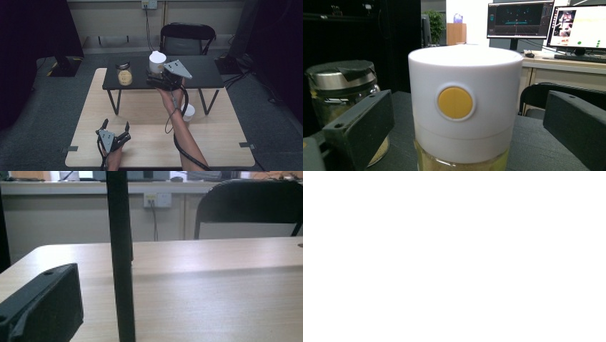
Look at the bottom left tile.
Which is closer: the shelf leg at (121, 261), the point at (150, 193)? The shelf leg at (121, 261)
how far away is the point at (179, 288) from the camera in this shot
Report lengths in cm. 31.3 centimeters
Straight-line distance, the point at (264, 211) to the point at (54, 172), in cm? 412.5 centimeters
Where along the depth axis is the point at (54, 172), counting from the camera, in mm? 4286 millimeters
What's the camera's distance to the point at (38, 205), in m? 1.486 meters
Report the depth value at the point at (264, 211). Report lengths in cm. 93.6 centimeters
